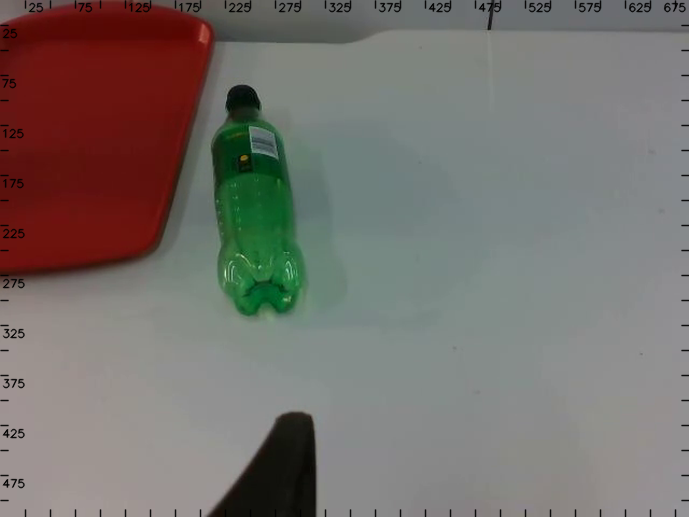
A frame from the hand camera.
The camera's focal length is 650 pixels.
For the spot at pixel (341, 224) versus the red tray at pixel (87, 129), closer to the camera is the spot at pixel (341, 224).
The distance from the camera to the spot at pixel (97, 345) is 472 mm.
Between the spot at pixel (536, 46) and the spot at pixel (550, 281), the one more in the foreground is the spot at pixel (550, 281).
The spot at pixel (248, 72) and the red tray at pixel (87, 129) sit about 170 mm from each other.
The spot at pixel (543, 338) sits 461 mm from the camera.
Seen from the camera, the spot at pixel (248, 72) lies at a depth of 683 mm.
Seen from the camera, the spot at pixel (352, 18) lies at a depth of 712 mm.
